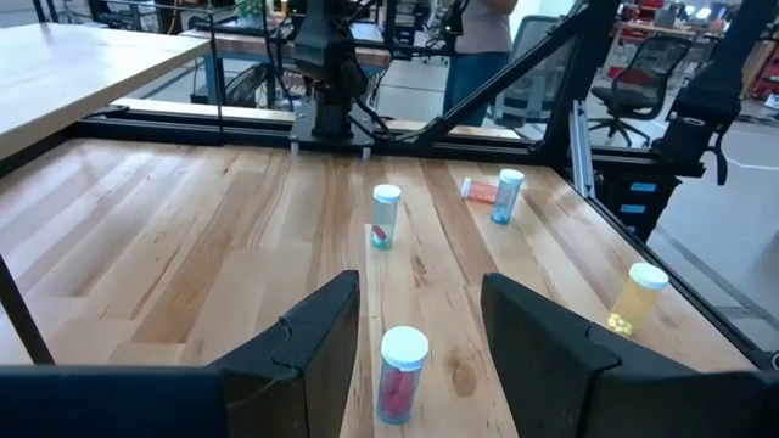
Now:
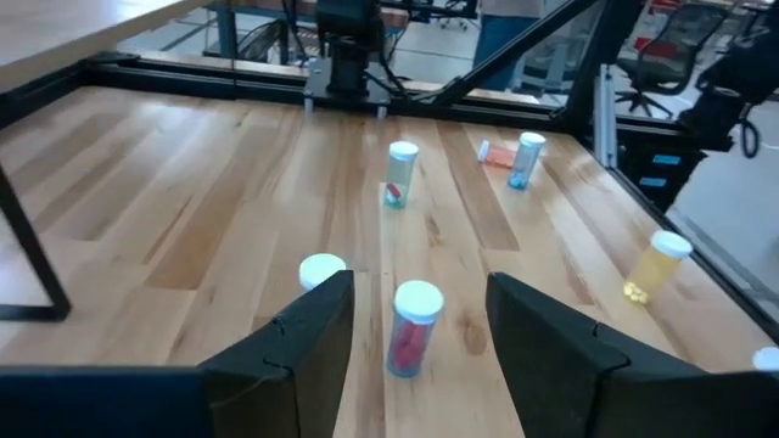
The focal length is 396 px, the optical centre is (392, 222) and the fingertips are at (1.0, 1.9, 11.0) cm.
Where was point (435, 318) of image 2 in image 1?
[421, 363]
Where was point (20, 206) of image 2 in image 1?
[5, 264]
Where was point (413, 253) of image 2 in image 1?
[400, 295]
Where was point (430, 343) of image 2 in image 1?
[418, 389]
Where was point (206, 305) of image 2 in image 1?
[194, 359]
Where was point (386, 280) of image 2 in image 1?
[374, 323]
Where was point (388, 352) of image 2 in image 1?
[378, 400]
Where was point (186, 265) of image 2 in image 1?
[174, 318]
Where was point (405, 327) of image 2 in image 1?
[393, 375]
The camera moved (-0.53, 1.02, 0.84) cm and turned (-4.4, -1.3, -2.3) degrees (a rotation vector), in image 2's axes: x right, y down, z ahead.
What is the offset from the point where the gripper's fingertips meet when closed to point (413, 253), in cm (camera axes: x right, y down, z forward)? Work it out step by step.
Same point in image 1: (400, 295)
Lens distortion: small, but the shift is too small to rely on once the turn is undone
Depth ≈ 34.2 cm
Right of the camera = (x - centre x) × depth / focal length = (413 - 392) × 34.2 / 396 = 1.8 cm
Down from the camera = (y - centre y) × depth / focal length = (253 - 222) × 34.2 / 396 = 2.7 cm
From the fingertips = (right, down, depth) - fingertips = (1.8, 2.7, 34.2) - (1.0, 1.9, 11.0) = (0.8, 0.8, 23.2) cm
Between the fingers? no
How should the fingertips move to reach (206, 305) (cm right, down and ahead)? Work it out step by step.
Same point in image 1: (194, 359)
Lens distortion: small
Without the rotation = (194, 359) rotated by (4.4, 1.3, 2.3) degrees = (205, 317)
Shift in y = 317 - 305 = 12 px
Pixels from centre = 317 - 222 = 95 px
Depth = (focal length × move down - pixels from centre × move ahead) / shift = (396 × 1.02 - 95 × 0.84) / 12 = (403.92 - 79.8) / 12 = 324.12 / 12 = 27.0 cm
Right of the camera ≈ -12.8 cm
Down from the camera ≈ 5.8 cm
From the fingertips = (right, down, depth) - fingertips = (-12.8, 5.8, 27.0) - (1.0, 1.9, 11.0) = (-13.8, 3.9, 16.0) cm
Between the fingers? no
